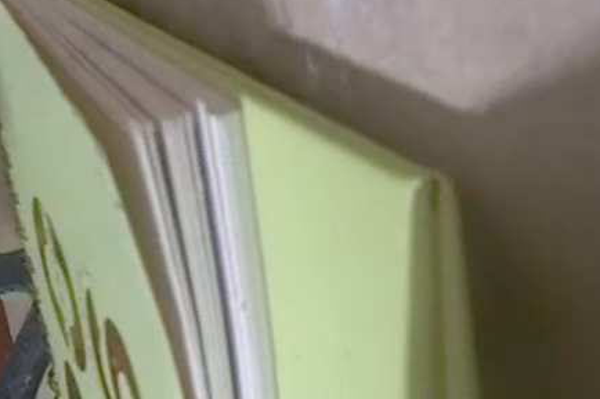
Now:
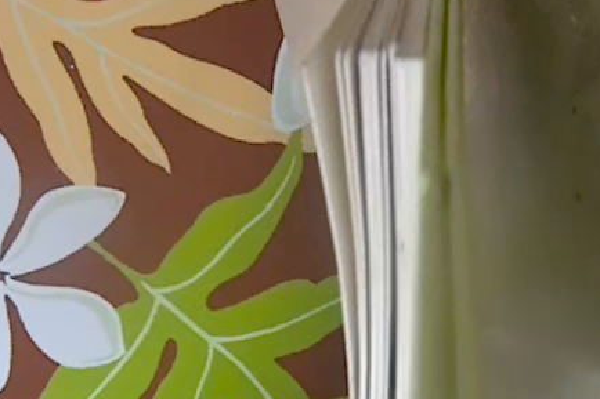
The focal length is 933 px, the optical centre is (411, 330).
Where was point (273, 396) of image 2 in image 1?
out of view
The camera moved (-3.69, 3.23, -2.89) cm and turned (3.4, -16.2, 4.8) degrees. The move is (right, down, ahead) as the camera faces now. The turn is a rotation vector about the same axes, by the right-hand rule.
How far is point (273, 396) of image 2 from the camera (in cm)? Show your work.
In image 1: out of view, so can't triangulate
Depth: about 56.6 cm
